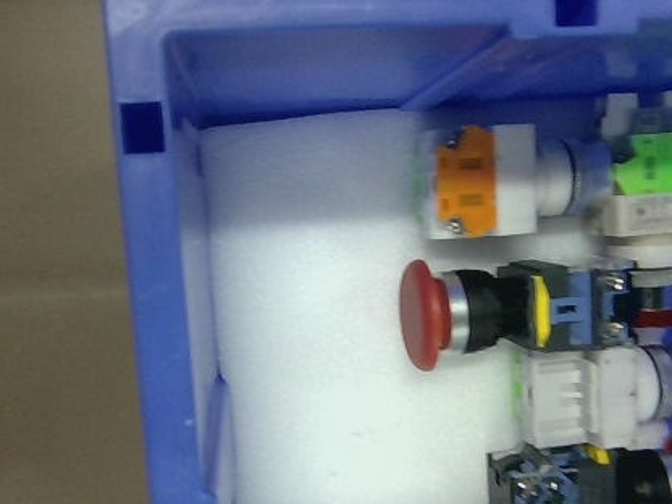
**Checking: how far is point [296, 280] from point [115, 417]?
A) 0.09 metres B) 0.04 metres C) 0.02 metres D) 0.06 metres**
A

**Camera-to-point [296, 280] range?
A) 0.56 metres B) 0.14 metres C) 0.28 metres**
C

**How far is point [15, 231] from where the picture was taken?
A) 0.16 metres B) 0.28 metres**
B

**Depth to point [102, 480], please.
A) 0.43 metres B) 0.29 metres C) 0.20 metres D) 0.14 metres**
B

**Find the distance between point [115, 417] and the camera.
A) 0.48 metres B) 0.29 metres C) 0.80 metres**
B

